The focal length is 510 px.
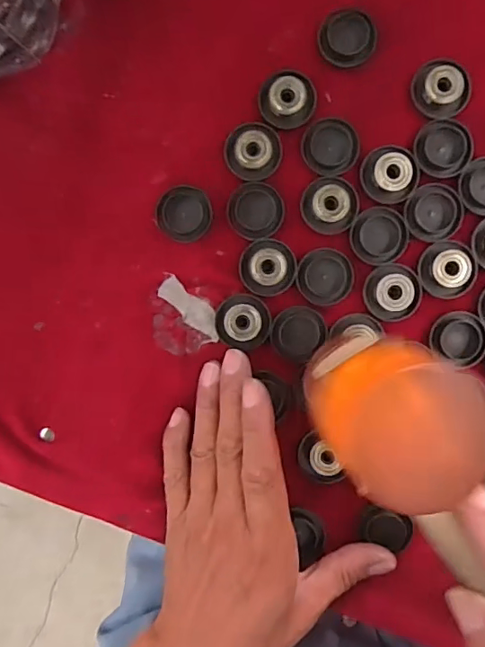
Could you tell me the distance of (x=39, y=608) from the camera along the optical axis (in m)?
1.086

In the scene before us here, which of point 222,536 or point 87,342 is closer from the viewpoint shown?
point 222,536

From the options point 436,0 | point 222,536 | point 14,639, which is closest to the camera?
point 222,536

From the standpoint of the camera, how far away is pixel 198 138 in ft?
0.998

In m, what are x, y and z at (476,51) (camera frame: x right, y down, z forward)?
(0.137, -0.159, 0.297)

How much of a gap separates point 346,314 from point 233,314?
0.219 ft

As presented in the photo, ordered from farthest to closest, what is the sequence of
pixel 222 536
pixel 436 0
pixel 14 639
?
pixel 14 639 > pixel 436 0 > pixel 222 536

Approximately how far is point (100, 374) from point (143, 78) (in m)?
0.181

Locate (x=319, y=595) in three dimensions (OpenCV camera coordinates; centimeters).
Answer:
(4.3, 15.2, 28.4)

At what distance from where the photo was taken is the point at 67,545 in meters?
1.077

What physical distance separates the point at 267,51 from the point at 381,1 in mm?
74

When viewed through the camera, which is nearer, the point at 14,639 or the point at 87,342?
the point at 87,342

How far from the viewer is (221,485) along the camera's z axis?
0.916ft

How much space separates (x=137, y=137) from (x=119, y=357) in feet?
0.437

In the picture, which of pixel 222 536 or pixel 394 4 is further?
pixel 394 4

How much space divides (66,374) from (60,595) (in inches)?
38.77

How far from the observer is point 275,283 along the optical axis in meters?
0.295

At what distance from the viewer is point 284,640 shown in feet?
0.899

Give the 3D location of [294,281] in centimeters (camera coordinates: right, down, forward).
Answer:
(3.0, -2.5, 29.9)

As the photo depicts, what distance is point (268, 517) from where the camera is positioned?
0.851 ft

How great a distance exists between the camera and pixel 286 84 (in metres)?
0.289

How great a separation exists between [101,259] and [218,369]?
9.9 cm

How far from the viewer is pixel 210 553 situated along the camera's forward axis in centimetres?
27.2
